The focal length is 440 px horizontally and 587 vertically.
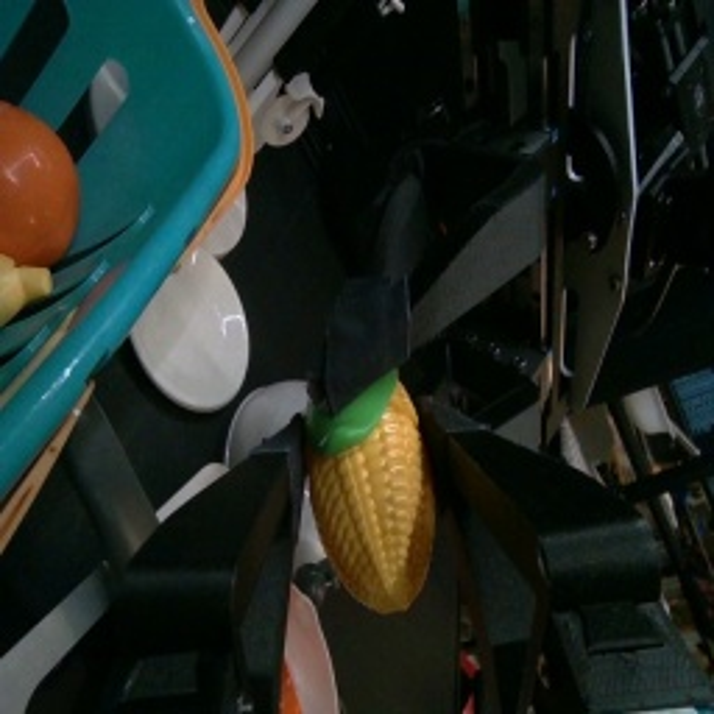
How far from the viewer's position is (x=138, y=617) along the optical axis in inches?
2.70

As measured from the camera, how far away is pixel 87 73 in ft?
0.71

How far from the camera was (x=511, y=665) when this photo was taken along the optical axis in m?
0.10

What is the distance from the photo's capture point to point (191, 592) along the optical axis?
6.9cm

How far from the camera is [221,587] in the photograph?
0.229 feet

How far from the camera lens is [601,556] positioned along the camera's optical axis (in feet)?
0.23

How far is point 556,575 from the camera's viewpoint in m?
0.07

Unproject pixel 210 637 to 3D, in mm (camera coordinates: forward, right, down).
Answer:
(69, -23, 33)

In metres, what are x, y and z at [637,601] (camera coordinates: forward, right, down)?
(0.072, 0.046, 0.030)

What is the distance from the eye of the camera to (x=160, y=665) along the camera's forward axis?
68 millimetres

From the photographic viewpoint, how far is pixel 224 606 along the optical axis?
69 mm
